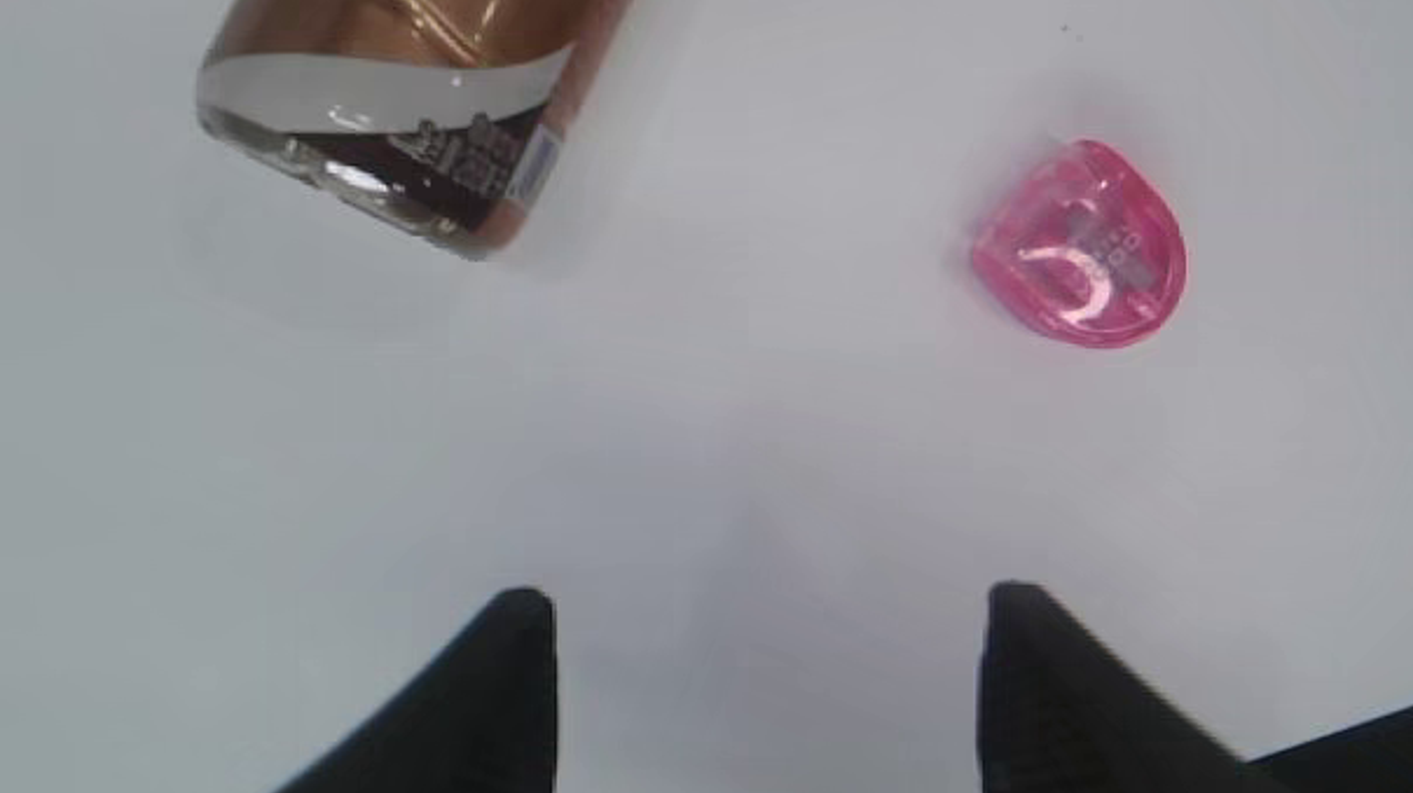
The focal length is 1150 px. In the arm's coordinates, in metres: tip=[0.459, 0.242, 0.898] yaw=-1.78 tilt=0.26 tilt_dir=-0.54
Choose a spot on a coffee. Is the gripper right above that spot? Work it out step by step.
Coffee: at (443, 29)
Going straight down, the gripper lands at: (712, 438)
Offset right in the picture ≈ -0.045 m
Offset up in the picture ≈ 0.075 m
Picture right, in the arm's axes = (cos(yaw), sin(yaw)) = (cos(-1.78), sin(-1.78)) = (-0.208, -0.978)
Picture up, in the arm's axes = (-sin(yaw), cos(yaw)) = (0.978, -0.208)
Move = offset right × picture right + offset up × picture up = -0.045 × (-0.208, -0.978) + 0.075 × (0.978, -0.208) = (0.083, 0.028) m
Goal = tip + move = (0.459, 0.242) + (0.083, 0.028) = (0.542, 0.270) m
Distance to move = √(0.083² + 0.028²) = 0.088 m
Lined up (within 0.02 m)? 0.088 ≥ 0.02, so no
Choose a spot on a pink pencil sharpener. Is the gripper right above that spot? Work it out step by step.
Pink pencil sharpener: at (1081, 246)
Going straight down, the gripper lands at: (712, 438)
Offset right in the picture ≈ 0.076 m
Offset up in the picture ≈ 0.042 m
Picture right, in the arm's axes = (cos(yaw), sin(yaw)) = (cos(-1.78), sin(-1.78)) = (-0.208, -0.978)
Picture up, in the arm's axes = (-sin(yaw), cos(yaw)) = (0.978, -0.208)
Move = offset right × picture right + offset up × picture up = 0.076 × (-0.208, -0.978) + 0.042 × (0.978, -0.208) = (0.025, -0.083) m
Goal = tip + move = (0.459, 0.242) + (0.025, -0.083) = (0.484, 0.159) m
Distance to move = √(0.025² + (-0.083)²) = 0.087 m
Lined up (within 0.02 m)? 0.087 ≥ 0.02, so no
